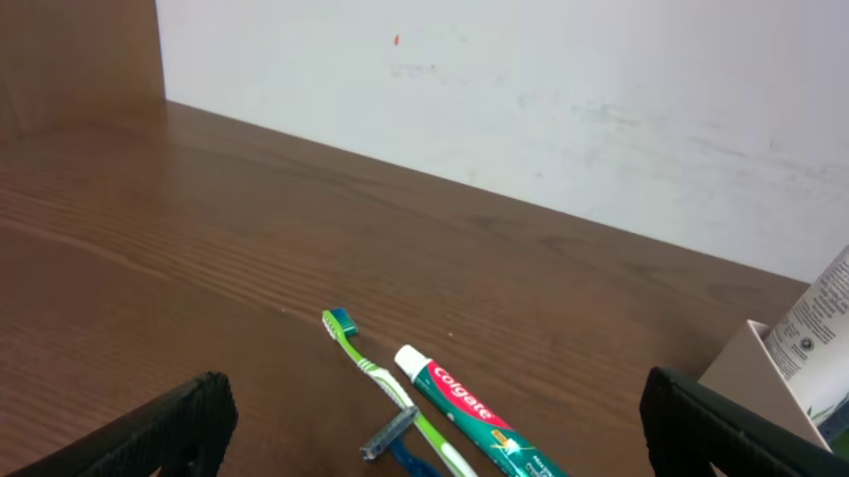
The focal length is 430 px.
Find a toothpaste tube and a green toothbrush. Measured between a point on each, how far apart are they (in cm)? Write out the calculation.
Toothpaste tube: pixel (475, 424), depth: about 26.9 cm
Green toothbrush: pixel (340, 325), depth: about 32.7 cm
Difference across the image: about 10.9 cm
Depth difference = 32.7 - 26.9 = 5.8 cm
Straight-line distance = sqrt(difference across the image^2 + depth difference^2) = sqrt(10.9^2 + 5.8^2) = 12.3 cm
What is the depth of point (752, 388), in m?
0.27
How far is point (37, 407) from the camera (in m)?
0.24
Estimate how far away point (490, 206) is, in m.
0.58
